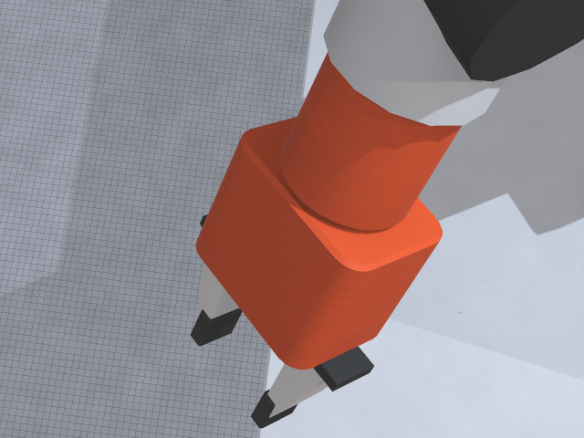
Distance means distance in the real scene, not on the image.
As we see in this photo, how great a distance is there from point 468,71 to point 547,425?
0.557m

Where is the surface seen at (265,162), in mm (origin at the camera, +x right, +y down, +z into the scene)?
(-10, -21, 393)

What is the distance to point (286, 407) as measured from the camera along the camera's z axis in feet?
1.473

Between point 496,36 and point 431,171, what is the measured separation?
8.8 cm

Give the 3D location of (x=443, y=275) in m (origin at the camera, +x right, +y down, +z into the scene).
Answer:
(0.119, 0.044, 0.844)

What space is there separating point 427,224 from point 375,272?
0.113ft

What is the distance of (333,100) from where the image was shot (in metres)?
0.355

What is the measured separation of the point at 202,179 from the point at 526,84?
3.030 ft

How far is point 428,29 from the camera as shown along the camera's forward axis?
31.8cm

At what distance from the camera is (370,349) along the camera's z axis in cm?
82.8

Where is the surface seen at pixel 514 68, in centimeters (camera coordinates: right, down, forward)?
(6.9, -4.6, 33.1)

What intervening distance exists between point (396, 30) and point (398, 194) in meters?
0.069

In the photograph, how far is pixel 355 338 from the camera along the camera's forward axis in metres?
0.422

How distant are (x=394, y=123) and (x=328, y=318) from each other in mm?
83

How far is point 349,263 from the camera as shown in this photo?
14.67 inches

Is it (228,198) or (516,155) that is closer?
(228,198)

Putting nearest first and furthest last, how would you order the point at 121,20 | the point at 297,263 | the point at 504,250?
1. the point at 297,263
2. the point at 504,250
3. the point at 121,20

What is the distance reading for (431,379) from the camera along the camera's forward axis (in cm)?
82.2

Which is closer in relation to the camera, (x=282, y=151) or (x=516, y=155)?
(x=282, y=151)

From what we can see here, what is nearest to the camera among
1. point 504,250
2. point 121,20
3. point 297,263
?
point 297,263

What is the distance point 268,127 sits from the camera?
1.337 ft

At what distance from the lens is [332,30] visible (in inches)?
13.72

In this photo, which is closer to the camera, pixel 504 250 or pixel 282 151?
pixel 282 151
